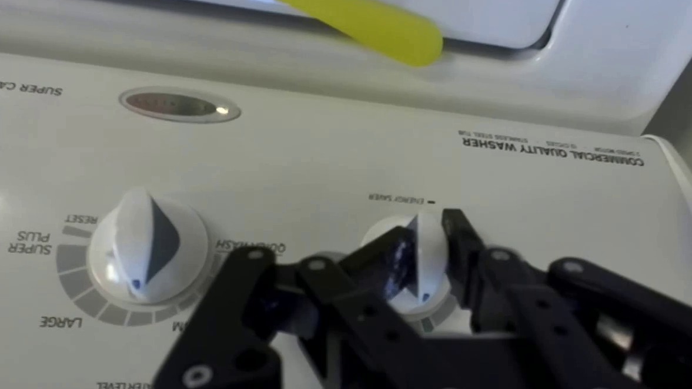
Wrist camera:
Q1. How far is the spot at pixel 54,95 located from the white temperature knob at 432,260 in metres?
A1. 0.163 m.

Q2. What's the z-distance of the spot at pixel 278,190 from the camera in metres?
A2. 0.176 m.

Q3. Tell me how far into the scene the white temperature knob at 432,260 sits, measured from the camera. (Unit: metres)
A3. 0.159 m.

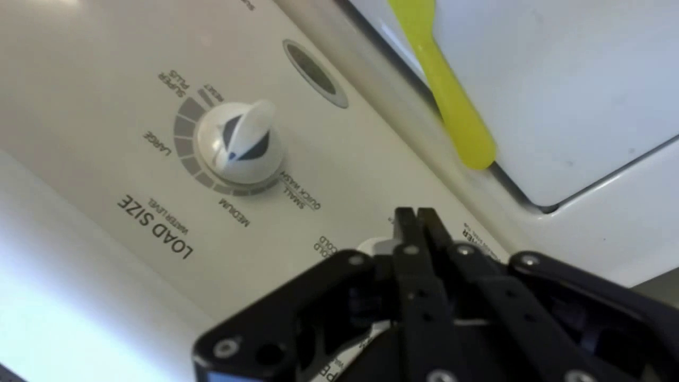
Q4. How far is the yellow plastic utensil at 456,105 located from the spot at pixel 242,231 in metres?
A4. 0.154 m.

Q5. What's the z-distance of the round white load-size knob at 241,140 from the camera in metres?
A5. 0.158 m.

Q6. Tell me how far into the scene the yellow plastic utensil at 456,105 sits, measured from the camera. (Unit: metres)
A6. 0.244 m.

